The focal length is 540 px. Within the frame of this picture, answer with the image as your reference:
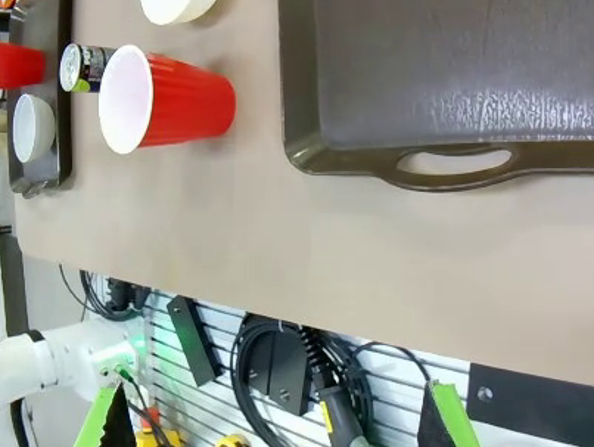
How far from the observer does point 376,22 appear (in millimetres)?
388

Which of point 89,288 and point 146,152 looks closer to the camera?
point 146,152

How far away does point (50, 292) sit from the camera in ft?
10.454

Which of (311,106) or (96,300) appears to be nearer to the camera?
(311,106)

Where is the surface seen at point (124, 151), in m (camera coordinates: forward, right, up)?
(0.463, -0.155, 0.066)

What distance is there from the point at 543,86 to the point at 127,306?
820mm

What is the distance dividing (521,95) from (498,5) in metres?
0.063

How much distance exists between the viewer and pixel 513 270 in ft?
1.102

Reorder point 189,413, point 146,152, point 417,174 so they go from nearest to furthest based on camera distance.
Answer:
point 417,174 → point 146,152 → point 189,413

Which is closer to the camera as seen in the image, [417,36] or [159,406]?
[417,36]

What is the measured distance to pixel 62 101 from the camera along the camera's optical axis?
2.577ft

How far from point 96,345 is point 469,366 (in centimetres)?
69.4

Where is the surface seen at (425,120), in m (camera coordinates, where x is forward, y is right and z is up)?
(0.370, 0.092, 0.074)

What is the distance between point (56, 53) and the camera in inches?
30.89

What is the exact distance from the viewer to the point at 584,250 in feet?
0.983

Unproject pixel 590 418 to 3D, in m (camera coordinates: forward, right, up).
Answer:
(0.414, 0.269, -0.173)

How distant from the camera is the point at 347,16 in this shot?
406 mm

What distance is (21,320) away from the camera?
3688 mm

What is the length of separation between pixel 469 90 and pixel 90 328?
0.847m

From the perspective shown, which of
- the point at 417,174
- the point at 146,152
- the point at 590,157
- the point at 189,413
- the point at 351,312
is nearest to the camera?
the point at 590,157

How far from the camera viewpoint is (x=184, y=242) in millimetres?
590

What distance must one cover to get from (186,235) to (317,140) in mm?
222

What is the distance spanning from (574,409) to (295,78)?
384 millimetres
